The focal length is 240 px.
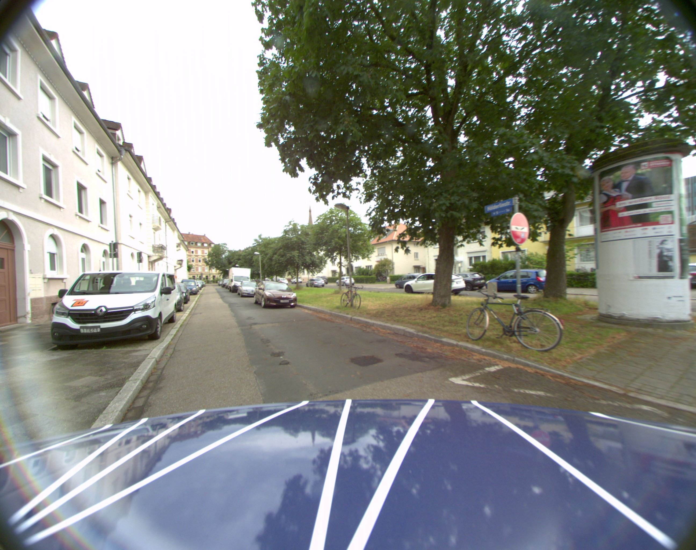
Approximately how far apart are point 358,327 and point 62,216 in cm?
1360

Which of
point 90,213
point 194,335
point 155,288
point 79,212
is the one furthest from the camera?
point 90,213

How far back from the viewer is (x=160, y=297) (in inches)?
274

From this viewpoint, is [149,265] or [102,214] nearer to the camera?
[102,214]

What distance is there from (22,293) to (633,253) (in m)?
17.4

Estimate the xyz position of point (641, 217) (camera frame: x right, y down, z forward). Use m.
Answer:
(6.27, -1.29, 5.25)

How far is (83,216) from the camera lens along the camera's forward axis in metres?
12.7

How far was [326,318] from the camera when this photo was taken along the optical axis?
10.1 metres

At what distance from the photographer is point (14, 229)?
25.9 ft

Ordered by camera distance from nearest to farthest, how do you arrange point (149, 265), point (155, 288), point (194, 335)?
point (155, 288) < point (194, 335) < point (149, 265)

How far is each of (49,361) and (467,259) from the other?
3178 centimetres

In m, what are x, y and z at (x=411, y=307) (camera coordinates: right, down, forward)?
(2.50, 1.21, 9.85)

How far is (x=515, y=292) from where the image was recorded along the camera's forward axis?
18031 millimetres

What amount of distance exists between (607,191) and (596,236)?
1.07 m

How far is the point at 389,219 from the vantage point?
9.01 metres

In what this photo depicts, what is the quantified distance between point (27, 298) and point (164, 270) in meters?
26.9

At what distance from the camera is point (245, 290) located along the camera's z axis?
21.8 metres

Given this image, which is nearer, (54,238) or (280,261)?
(54,238)

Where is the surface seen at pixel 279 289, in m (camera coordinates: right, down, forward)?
(-4.56, 0.75, 15.84)

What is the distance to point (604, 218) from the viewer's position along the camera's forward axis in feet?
19.0

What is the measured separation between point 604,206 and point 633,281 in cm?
183

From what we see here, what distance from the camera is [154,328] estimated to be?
6573mm

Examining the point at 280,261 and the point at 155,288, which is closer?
the point at 155,288
